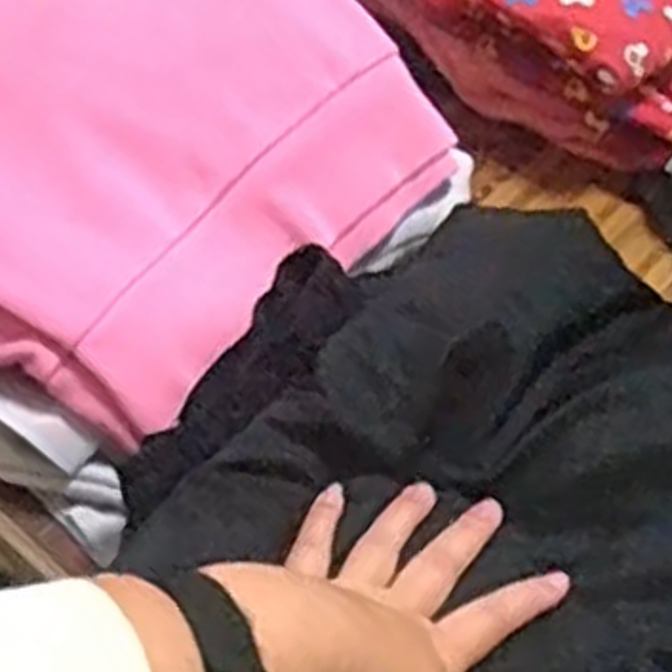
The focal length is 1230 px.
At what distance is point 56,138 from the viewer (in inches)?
22.57

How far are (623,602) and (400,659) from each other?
135mm

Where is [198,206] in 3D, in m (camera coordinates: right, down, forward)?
(-0.065, -0.061, 0.583)

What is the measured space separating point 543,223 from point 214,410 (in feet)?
0.617

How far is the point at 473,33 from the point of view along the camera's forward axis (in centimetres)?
77.8

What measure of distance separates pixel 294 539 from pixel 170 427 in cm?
7.4

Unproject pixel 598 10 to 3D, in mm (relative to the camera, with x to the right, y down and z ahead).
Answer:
(144, -179, 690)

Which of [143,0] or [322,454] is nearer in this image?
[322,454]

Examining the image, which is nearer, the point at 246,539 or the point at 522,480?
the point at 246,539

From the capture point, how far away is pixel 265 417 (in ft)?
1.730

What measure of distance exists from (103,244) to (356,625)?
222mm

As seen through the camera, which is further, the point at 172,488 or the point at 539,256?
the point at 539,256

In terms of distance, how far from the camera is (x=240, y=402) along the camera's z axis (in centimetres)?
54.0

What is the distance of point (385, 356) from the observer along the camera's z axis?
55.4 centimetres

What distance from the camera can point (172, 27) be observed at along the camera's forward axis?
60.5 centimetres

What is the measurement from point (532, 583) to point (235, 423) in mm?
148

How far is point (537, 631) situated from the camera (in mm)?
537

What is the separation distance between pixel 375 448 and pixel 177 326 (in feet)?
0.350

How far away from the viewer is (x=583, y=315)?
605 millimetres

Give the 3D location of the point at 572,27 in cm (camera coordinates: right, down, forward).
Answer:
(12.9, -16.9, 68.8)

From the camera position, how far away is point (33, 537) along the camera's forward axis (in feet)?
1.898
